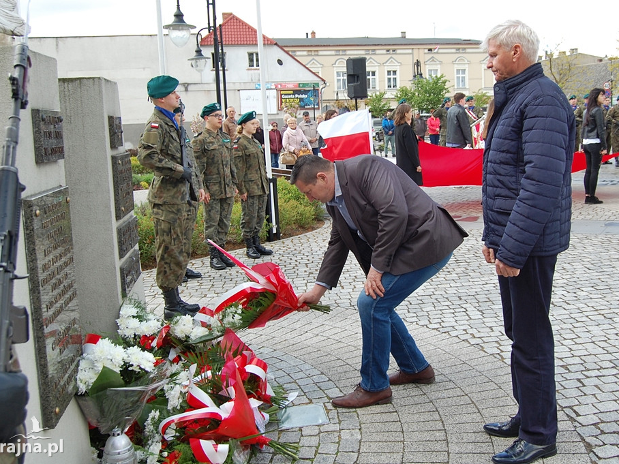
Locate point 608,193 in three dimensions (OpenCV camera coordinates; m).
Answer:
(6.38, -0.81, 14.00)

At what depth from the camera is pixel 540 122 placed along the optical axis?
125 inches

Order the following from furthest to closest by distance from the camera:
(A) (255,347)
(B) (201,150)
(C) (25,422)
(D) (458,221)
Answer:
(D) (458,221)
(B) (201,150)
(A) (255,347)
(C) (25,422)

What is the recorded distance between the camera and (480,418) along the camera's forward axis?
158 inches

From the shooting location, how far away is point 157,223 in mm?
6448

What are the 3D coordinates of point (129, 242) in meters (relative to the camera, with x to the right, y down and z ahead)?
(-1.25, 0.08, 4.58)

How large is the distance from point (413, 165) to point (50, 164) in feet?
30.6

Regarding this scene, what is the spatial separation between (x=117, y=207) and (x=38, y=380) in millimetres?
1653

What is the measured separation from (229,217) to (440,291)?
131 inches

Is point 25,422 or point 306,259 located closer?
point 25,422

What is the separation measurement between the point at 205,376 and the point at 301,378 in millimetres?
1096

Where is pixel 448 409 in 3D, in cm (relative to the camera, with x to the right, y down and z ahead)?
(88, 112, 414)

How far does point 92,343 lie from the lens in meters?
3.66

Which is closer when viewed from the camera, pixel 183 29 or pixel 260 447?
pixel 260 447

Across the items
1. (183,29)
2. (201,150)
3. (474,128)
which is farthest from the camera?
(474,128)

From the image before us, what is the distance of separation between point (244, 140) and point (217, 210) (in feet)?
4.28

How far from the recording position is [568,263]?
26.5 feet

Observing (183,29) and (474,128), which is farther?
(474,128)

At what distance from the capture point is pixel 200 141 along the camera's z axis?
8662 mm

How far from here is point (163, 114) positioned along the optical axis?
657cm

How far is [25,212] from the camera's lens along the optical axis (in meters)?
2.77

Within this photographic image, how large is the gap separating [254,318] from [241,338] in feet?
5.95

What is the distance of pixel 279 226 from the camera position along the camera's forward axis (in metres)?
10.8
